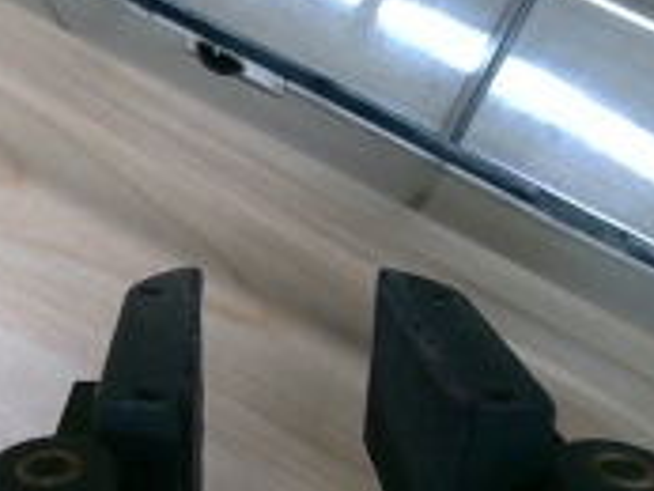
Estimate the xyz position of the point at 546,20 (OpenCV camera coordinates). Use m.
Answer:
(0.035, -0.036, 0.142)

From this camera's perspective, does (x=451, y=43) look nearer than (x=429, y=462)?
No

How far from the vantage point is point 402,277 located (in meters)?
0.104

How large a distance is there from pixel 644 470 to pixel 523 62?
8.4 centimetres

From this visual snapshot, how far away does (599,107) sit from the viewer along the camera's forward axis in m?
0.141

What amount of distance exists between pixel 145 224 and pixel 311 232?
2.8 centimetres

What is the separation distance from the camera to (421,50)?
141 mm

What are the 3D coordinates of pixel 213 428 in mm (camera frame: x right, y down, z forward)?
(-19, 30, 132)

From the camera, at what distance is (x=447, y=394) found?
0.079m

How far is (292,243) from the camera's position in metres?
0.136

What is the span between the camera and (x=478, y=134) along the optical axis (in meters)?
0.140

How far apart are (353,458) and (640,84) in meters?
0.076

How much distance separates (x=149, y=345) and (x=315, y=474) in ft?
0.192

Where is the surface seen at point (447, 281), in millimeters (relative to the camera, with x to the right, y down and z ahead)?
(19, 6, 137)

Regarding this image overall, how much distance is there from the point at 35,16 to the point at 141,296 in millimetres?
70

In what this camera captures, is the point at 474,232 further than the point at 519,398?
Yes

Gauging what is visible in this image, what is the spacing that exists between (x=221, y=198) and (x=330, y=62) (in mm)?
29

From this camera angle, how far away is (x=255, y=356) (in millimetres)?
134

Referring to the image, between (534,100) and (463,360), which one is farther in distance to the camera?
(534,100)

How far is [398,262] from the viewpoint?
0.450 feet

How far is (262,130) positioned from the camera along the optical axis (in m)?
0.137
